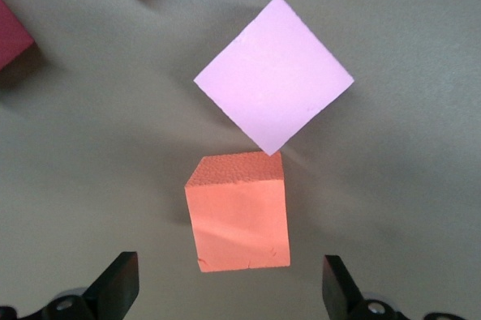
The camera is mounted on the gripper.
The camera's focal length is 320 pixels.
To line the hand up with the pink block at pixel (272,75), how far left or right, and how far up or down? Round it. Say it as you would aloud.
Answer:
Right by two centimetres, up by ten centimetres.
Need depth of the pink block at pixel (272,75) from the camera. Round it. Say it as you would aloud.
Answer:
Sixteen centimetres.
